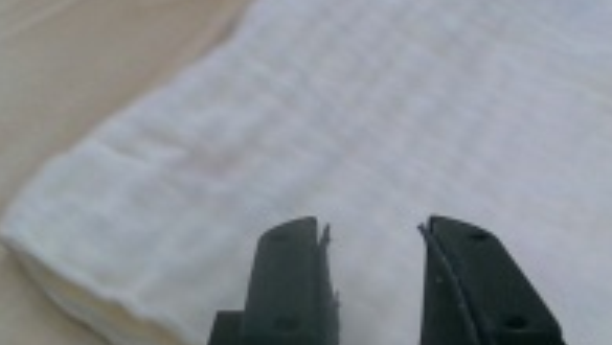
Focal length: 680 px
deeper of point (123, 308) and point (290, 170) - Point (290, 170)
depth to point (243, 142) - 17.3 centimeters
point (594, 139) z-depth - 19.0 centimeters
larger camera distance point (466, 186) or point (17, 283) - Point (466, 186)
